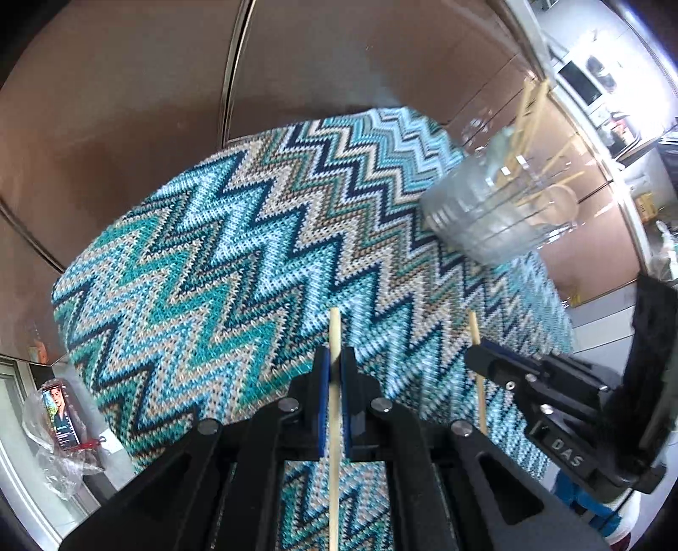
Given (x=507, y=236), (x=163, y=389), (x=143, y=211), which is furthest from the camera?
(x=507, y=236)

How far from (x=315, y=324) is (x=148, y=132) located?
23.2 centimetres

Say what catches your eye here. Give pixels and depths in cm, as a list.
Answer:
- zigzag-knit tablecloth (237, 271): 17.1 cm

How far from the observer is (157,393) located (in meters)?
0.124

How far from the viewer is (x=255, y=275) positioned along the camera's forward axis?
0.176 metres

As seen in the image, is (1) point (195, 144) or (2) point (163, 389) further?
(1) point (195, 144)

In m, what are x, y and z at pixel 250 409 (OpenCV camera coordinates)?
(-0.054, 0.078, 0.145)

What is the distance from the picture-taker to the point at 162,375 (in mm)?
130

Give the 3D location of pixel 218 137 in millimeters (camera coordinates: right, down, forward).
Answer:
(-129, -162, 231)

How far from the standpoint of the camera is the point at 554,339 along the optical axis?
0.330 m

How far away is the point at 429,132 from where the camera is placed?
358mm

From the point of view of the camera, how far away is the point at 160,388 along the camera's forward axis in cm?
12.6

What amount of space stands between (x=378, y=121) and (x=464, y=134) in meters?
0.553

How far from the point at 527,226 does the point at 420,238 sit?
119 mm

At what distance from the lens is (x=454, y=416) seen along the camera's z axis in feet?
0.659

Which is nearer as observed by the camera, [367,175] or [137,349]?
[137,349]

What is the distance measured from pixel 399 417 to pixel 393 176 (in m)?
0.265

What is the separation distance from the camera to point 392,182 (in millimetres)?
270
